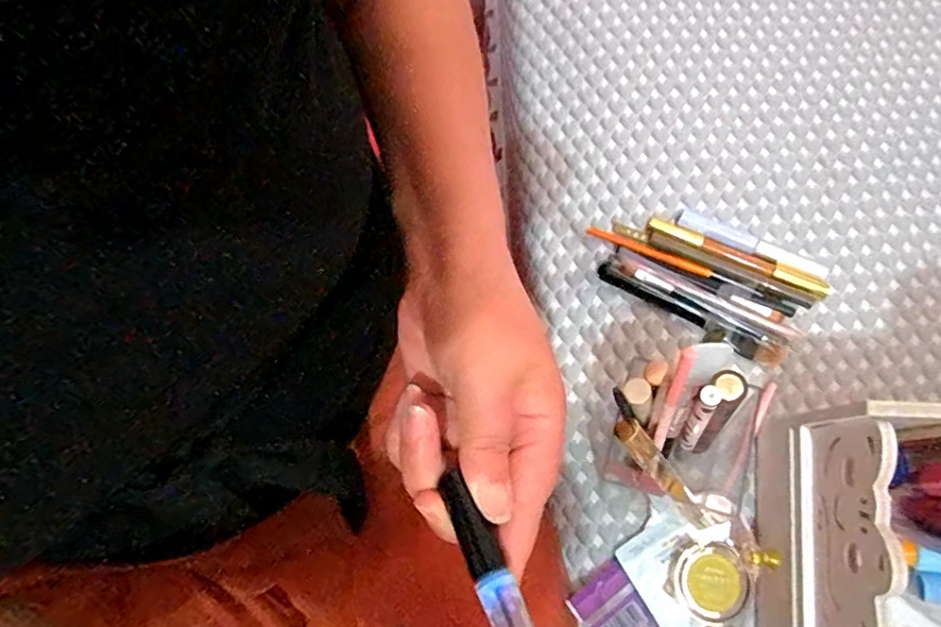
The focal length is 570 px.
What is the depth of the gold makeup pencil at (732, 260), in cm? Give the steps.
Edge pixels: (646, 227), (826, 296)
Physical size across the line of sight ≈ 14.4 cm
Size in the image = √((826 − 646)² + (296 − 227)²) = 193 px
Depth = focal length × physical size / size in the image = 570 × 14.4 / 193 = 42.5 cm
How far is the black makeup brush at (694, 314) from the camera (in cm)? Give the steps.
Edge pixels: (602, 261), (780, 362)
Physical size across the line of sight ≈ 15.0 cm
Size in the image = √((780 − 602)² + (362 − 261)²) = 205 px
Depth = focal length × physical size / size in the image = 570 × 15.0 / 205 = 41.7 cm
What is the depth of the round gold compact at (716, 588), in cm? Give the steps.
Edge pixels: (711, 543), (711, 624)
Physical size across the line of sight ≈ 5.2 cm
Size in the image = 624 − 543 = 81 px
Depth = focal length × physical size / size in the image = 570 × 5.2 / 81 = 36.6 cm
